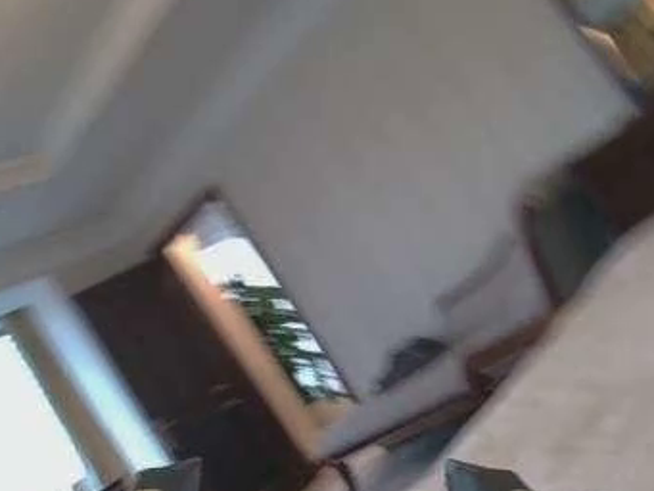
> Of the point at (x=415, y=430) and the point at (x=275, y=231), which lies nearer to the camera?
the point at (x=415, y=430)
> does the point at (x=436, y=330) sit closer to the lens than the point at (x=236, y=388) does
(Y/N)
Y
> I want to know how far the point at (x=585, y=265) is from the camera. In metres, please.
3.21 m
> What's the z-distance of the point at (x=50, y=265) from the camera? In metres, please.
4.77 m
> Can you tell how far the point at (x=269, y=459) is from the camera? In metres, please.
5.07 m
